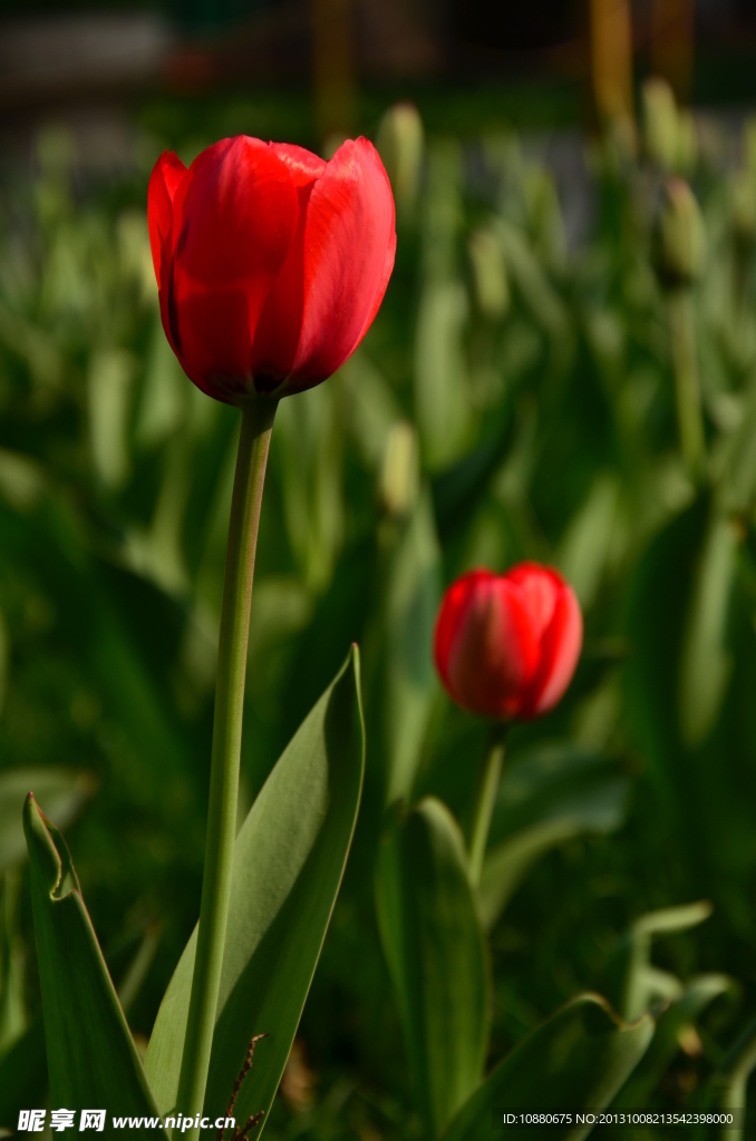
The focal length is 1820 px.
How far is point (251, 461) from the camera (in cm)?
43.3
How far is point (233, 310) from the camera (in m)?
0.42
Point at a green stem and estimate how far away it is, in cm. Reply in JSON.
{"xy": [228, 751], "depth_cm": 43.9}
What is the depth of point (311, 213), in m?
0.42
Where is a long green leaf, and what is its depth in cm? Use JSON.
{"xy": [275, 906], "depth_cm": 50.2}
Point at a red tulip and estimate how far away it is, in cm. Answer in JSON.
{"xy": [269, 260], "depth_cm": 42.2}
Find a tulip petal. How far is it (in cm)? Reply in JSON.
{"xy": [225, 259], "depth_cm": 41.9}
